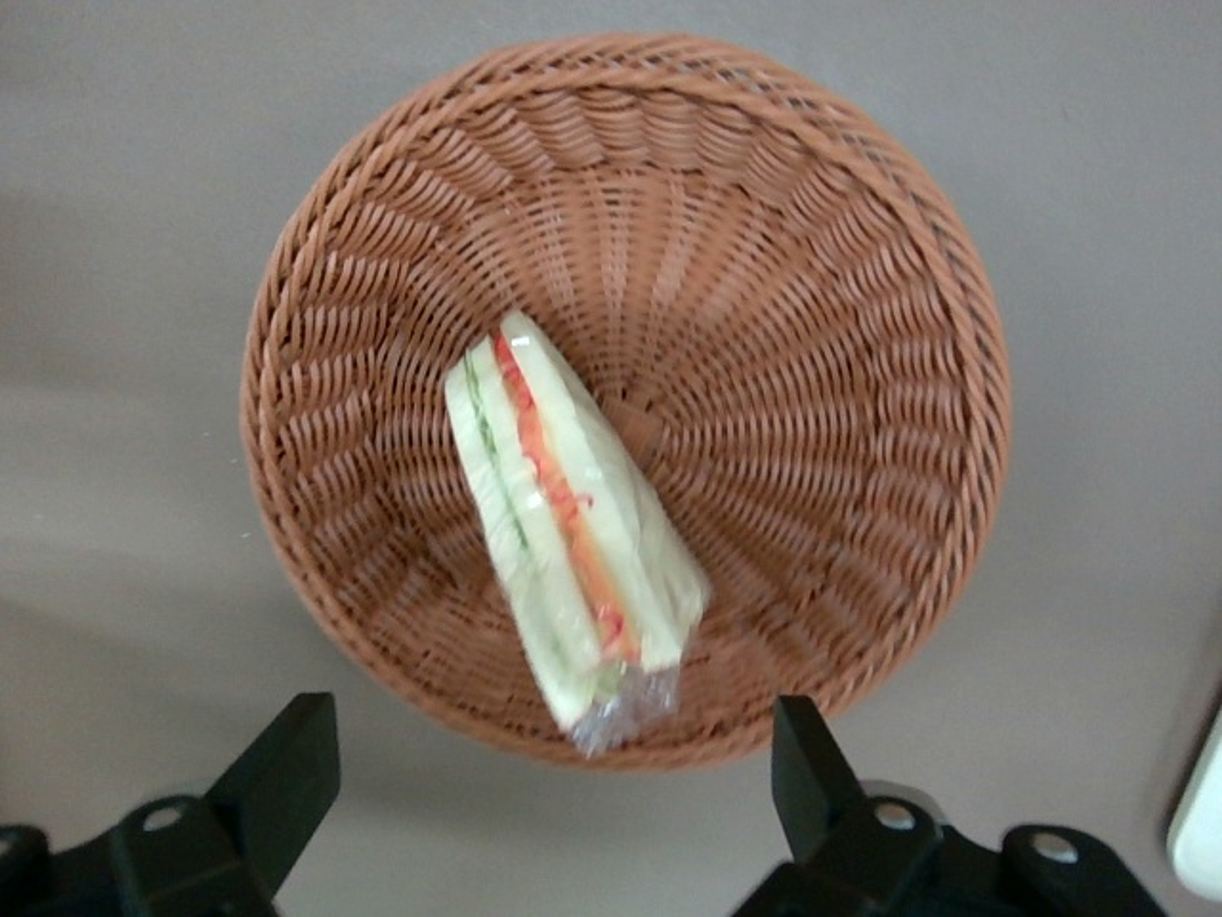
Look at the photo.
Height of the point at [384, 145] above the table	6 centimeters
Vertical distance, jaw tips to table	19 centimeters
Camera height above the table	32 centimeters
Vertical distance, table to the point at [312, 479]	4 centimeters
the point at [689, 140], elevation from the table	3 centimeters
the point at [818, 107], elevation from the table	6 centimeters
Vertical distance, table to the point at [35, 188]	0 centimeters
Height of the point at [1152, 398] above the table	0 centimeters
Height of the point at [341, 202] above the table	6 centimeters
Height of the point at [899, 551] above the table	4 centimeters
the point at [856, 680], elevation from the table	6 centimeters
